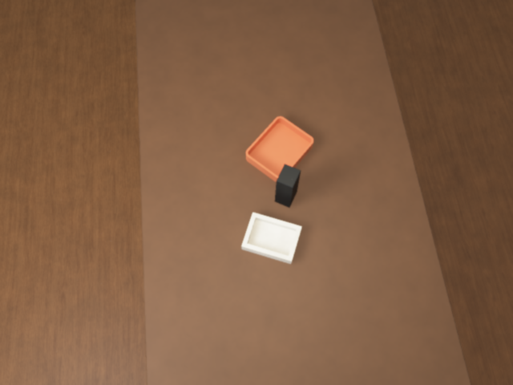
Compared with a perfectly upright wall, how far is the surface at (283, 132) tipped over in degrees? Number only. 90
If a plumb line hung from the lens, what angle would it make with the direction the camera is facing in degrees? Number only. 23
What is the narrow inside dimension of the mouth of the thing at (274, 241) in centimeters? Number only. 6
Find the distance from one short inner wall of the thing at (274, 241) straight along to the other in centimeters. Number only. 9
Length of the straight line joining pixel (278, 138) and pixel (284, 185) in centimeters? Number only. 19
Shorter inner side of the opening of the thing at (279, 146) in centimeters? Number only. 9
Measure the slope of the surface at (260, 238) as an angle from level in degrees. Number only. 0
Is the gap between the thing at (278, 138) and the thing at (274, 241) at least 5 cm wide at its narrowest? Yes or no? Yes
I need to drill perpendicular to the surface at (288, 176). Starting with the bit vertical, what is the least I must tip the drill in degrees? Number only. 0
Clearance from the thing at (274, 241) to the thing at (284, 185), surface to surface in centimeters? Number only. 4
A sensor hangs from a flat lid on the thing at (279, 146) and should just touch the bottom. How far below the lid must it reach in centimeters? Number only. 2
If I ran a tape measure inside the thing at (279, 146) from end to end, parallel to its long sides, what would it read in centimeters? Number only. 12
